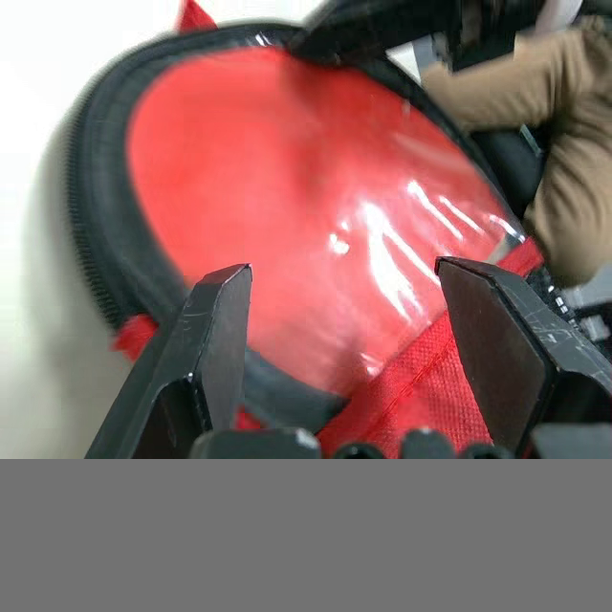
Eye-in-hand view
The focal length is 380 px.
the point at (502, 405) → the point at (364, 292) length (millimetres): 82
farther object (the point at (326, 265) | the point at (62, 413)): point at (326, 265)
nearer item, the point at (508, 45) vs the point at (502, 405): point at (502, 405)
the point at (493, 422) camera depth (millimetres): 74
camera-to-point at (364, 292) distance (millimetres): 151
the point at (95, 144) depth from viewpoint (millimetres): 124
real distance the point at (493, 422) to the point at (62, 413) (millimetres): 109
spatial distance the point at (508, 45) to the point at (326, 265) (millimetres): 133
